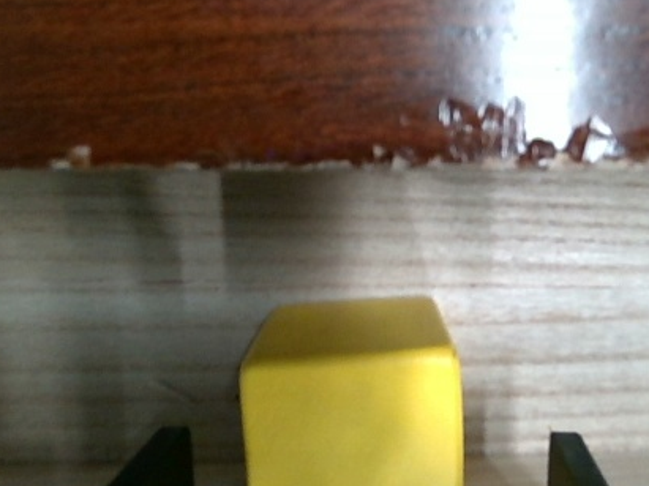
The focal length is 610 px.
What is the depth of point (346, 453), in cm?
13.6
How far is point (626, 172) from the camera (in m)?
0.185
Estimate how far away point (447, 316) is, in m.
0.186
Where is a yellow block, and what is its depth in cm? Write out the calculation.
Pixel: (351, 384)
Endpoints: (243, 435), (461, 420)
Apparent size = √((461 − 243)² + (435 − 420)²) = 219 px
Actual size ≈ 4.8 cm
Distance from the camera = focal length × actual size ÷ apparent size = 610 × 4.8 ÷ 219 = 13.4 cm
